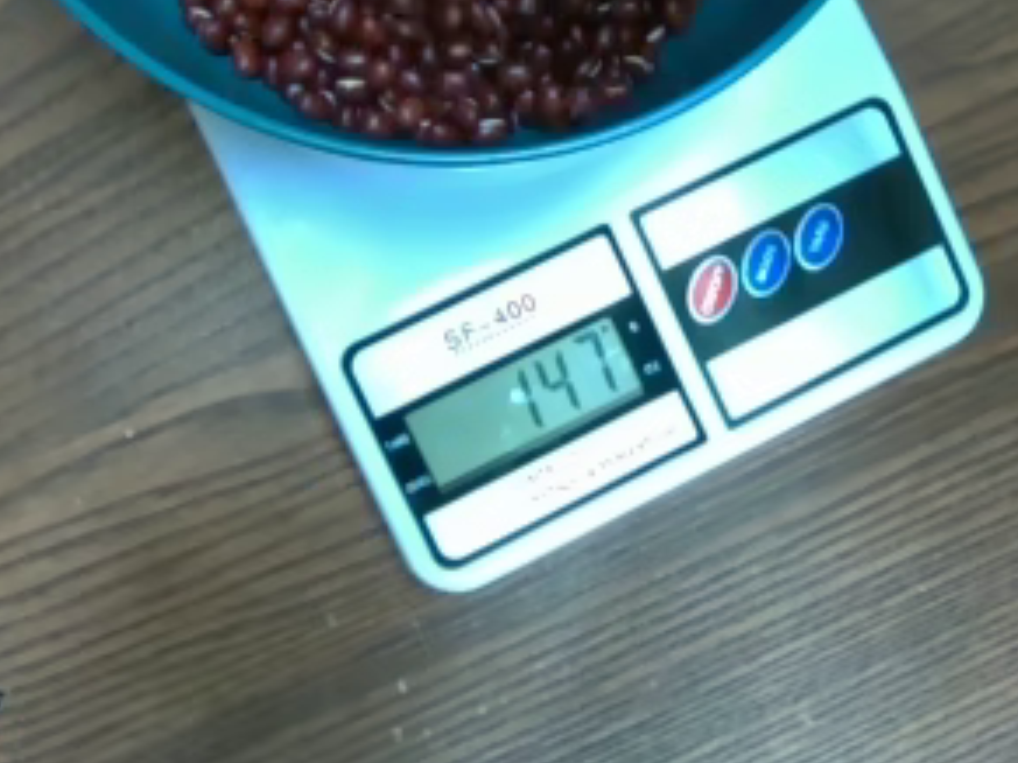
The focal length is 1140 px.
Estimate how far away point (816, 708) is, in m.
0.275
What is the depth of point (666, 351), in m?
0.263
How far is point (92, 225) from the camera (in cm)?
27.2
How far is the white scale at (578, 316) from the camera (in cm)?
26.6
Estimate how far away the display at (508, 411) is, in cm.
26.0
